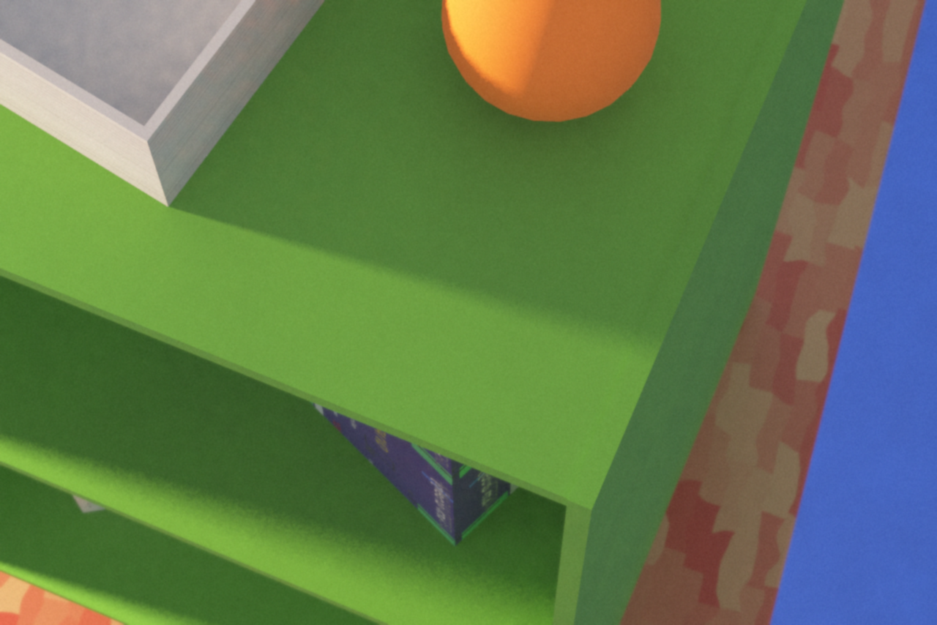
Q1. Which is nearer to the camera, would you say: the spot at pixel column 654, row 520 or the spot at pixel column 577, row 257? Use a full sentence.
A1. Of the spot at pixel column 654, row 520 and the spot at pixel column 577, row 257, nearest the camera position is the spot at pixel column 577, row 257.

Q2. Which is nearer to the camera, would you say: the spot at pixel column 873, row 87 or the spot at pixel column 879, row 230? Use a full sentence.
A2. Of the spot at pixel column 873, row 87 and the spot at pixel column 879, row 230, nearest the camera position is the spot at pixel column 873, row 87.

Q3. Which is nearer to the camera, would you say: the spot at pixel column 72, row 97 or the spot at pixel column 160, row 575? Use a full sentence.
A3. Of the spot at pixel column 72, row 97 and the spot at pixel column 160, row 575, nearest the camera position is the spot at pixel column 72, row 97.

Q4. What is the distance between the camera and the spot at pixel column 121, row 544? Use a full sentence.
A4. The camera's distance to the spot at pixel column 121, row 544 comes out to 1156 millimetres.

